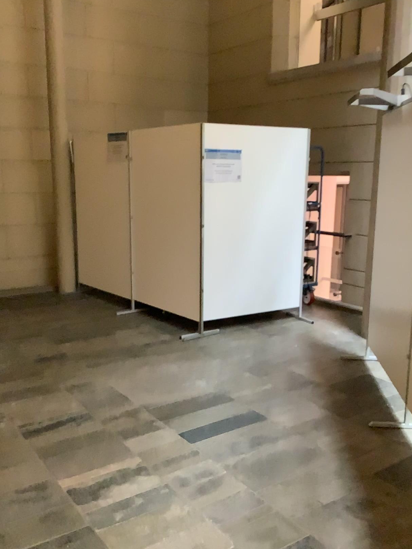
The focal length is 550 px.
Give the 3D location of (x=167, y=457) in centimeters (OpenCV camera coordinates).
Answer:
(-21, 99, 292)

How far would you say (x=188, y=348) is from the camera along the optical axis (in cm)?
469

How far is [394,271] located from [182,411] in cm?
164

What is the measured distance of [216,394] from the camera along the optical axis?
3.76 meters

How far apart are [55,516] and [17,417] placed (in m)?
1.07

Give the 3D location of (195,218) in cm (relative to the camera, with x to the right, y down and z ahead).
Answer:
(-9, -51, 492)

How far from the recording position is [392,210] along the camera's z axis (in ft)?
11.7

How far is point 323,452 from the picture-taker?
2991mm

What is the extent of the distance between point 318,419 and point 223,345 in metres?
1.52

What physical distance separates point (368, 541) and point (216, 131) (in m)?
3.67

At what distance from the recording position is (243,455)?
296 centimetres

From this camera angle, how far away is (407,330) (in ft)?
11.0

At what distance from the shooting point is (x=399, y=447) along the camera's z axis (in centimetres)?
306

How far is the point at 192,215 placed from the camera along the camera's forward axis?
16.3ft

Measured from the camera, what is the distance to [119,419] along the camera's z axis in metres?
3.35

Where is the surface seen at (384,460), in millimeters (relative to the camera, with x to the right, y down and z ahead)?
(956, 997, 2924)
